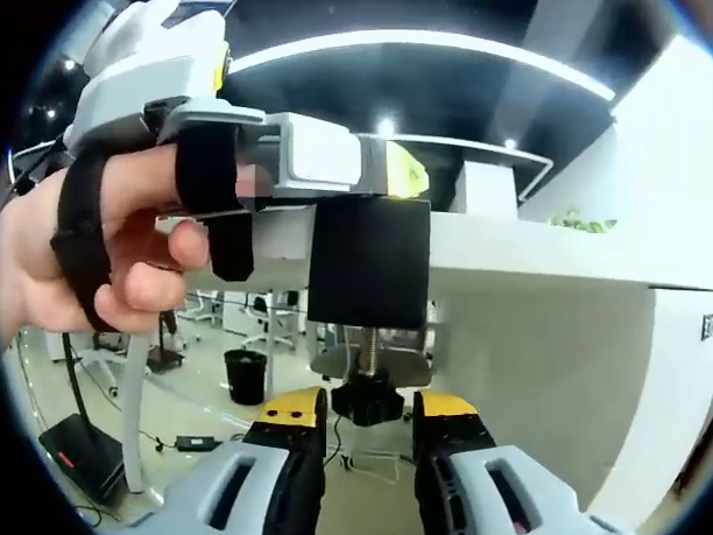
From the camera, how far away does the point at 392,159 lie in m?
0.104

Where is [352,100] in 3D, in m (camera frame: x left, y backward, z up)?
(0.087, -2.481, 2.007)

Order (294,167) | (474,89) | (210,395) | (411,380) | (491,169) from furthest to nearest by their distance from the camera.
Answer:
(491,169) > (474,89) > (210,395) > (411,380) > (294,167)

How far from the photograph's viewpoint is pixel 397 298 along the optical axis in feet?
0.312

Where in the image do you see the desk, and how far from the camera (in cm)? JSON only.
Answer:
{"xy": [538, 253], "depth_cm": 8.8}

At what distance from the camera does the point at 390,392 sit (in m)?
0.105

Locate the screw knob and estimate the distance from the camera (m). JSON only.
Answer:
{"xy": [366, 403], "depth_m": 0.098}

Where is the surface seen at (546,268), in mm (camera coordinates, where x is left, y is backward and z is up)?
(-85, -87, 0)

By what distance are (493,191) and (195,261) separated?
327.5 centimetres

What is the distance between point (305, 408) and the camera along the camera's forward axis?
8.2 centimetres

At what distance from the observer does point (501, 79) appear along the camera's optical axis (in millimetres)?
1632

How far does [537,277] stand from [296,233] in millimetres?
118

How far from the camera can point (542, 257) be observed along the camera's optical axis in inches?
3.45

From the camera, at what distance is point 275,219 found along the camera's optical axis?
11.2cm

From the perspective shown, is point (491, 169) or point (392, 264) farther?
point (491, 169)

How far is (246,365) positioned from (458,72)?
3.032 m

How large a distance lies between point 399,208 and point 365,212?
1.4cm

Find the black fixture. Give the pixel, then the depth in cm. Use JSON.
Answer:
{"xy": [369, 261], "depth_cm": 9.9}

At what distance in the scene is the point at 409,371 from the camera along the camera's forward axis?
89.8cm

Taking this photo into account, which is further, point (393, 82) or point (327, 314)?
point (393, 82)
